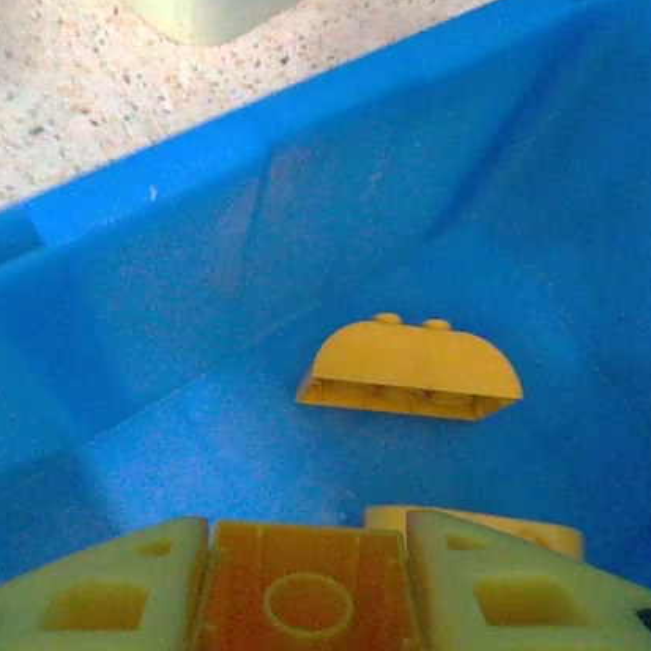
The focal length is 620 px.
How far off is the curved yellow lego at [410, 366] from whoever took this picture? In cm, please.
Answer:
18.4 cm
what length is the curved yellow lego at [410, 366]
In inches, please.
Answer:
2.5 in
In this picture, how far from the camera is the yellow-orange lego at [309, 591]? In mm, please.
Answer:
75 mm
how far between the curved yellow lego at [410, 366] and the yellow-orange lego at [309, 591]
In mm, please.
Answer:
115 mm
